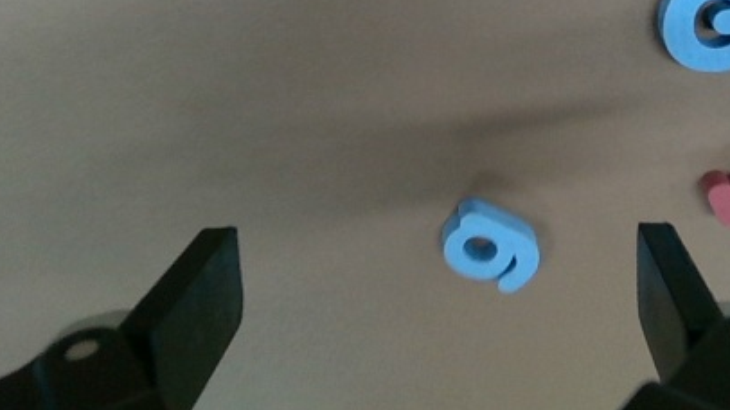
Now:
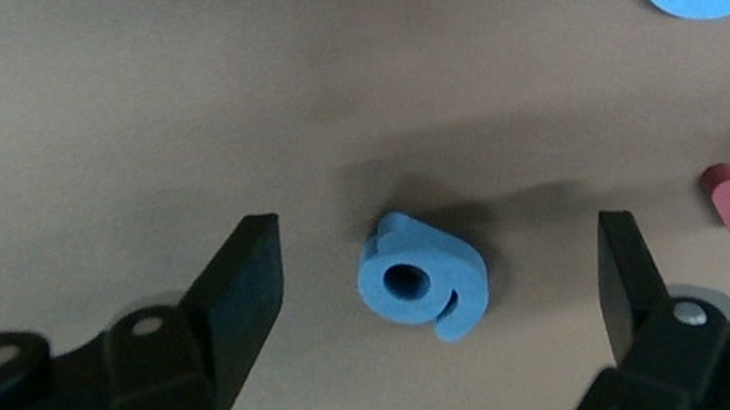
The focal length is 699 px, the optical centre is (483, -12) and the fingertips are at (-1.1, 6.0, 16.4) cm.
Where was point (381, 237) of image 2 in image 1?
[463, 217]
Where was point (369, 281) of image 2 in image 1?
[452, 248]
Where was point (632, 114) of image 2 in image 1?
[652, 132]
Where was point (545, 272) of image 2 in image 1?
[580, 240]
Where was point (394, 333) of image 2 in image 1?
[464, 283]
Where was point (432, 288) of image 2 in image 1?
[498, 254]
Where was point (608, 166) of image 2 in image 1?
[631, 166]
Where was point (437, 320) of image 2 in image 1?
[500, 277]
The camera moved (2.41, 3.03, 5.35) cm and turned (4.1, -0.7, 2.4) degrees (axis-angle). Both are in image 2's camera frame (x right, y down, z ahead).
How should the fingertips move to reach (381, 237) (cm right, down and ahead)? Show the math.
Same point in image 1: (463, 217)
Lens distortion: small
Without the rotation = (463, 217) rotated by (-4.1, 0.7, -2.4) degrees = (482, 274)
Parallax in x = 482 - 381 = 101 px
Pixels from centre = 482 - 483 = -1 px
Depth = (focal length * move right - pixels from centre * move ahead) / parallax = (699 * 2.41 - (-1) * 5.35) / 101 = (1684.59 - (-5.35)) / 101 = 1689.94 / 101 = 16.7 cm
Right of the camera = (x - centre x) * depth / focal length = (381 - 483) * 16.7 / 699 = -2.4 cm
Down from the camera = (y - centre y) * depth / focal length = (237 - (-12)) * 16.7 / 699 = 5.9 cm
From the fingertips = (right, down, depth) - fingertips = (-2.4, 5.9, 16.7) - (-1.1, 6.0, 16.4) = (-1.3, -0.1, 0.3) cm
Between the fingers? yes
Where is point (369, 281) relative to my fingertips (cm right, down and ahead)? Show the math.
Same point in image 1: (452, 248)
Lens distortion: small
Without the rotation = (452, 248) rotated by (-4.1, 0.7, -2.4) degrees = (472, 307)
Parallax in x = 472 - 369 = 103 px
Pixels from centre = 472 - 483 = -11 px
Depth = (focal length * move right - pixels from centre * move ahead) / parallax = (699 * 2.41 - (-11) * 5.35) / 103 = (1684.59 - (-58.85)) / 103 = 1743.44 / 103 = 16.9 cm
Right of the camera = (x - centre x) * depth / focal length = (369 - 483) * 16.9 / 699 = -2.8 cm
Down from the camera = (y - centre y) * depth / focal length = (281 - (-12)) * 16.9 / 699 = 7.1 cm
From the fingertips = (right, down, depth) - fingertips = (-2.8, 7.1, 16.9) - (-1.1, 6.0, 16.4) = (-1.7, 1.1, 0.5) cm
Between the fingers? maybe
